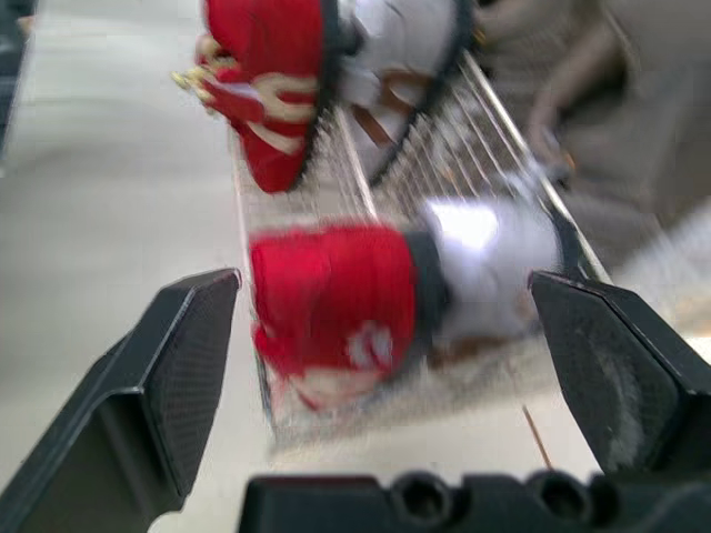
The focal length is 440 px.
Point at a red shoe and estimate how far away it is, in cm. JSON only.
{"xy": [334, 288], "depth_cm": 15.2}
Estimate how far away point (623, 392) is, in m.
0.07
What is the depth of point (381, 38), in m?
0.24
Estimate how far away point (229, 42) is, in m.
0.23
